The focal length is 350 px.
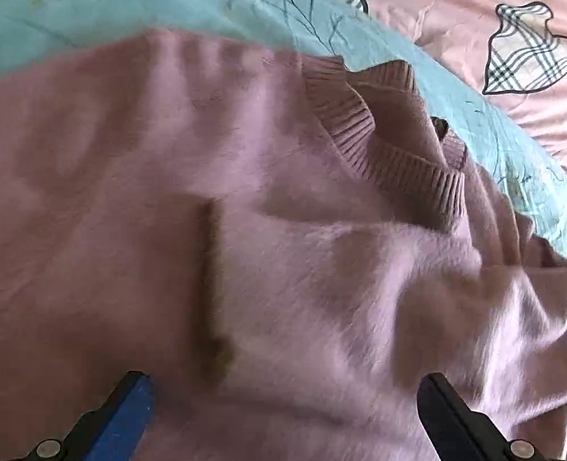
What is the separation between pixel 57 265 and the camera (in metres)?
0.121

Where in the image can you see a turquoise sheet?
(24, 12)

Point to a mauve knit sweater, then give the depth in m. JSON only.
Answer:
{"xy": [234, 248], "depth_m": 0.153}

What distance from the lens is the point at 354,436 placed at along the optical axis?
0.466ft

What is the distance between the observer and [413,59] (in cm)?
35.0

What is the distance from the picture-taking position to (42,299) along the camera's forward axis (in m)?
0.112

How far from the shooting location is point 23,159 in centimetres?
13.6

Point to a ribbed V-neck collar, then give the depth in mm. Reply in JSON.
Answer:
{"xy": [382, 144], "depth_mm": 227}

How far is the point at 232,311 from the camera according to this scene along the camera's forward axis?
13.8 centimetres

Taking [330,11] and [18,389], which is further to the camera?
[330,11]

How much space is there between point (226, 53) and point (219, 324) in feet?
0.548

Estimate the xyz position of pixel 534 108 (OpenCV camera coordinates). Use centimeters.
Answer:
(43.6, -23.3, 48.4)

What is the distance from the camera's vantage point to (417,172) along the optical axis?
0.737 feet

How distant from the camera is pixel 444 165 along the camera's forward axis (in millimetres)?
226

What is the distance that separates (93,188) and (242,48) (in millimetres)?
137

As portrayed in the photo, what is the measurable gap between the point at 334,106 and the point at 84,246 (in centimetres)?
16.9

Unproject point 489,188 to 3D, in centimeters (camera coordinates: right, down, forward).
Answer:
(21.2, -4.9, 32.2)

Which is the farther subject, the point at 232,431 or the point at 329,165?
the point at 329,165

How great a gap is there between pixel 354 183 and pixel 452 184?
0.237 ft

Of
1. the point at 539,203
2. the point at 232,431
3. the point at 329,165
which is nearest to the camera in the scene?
the point at 232,431
